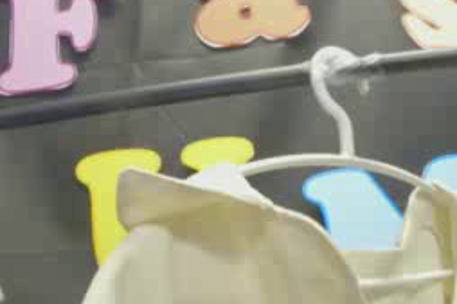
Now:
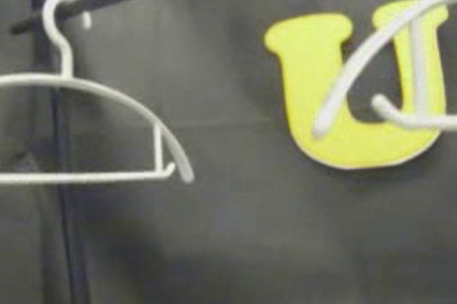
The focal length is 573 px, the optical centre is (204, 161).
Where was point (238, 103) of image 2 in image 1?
[47, 231]
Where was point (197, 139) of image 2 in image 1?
[6, 265]
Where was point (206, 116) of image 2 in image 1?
[15, 243]
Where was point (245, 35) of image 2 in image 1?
[58, 165]
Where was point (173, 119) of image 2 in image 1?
out of view
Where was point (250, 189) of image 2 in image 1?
out of view
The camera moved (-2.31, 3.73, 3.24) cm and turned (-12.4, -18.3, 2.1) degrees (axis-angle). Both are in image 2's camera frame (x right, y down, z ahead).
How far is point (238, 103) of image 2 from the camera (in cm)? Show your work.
In image 1: (47, 231)
Lens distortion: too large to triangulate
Estimated depth ≈ 103.0 cm
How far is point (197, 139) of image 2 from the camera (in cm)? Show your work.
In image 1: (6, 265)
Lens distortion: too large to triangulate
Estimated depth ≈ 104.6 cm
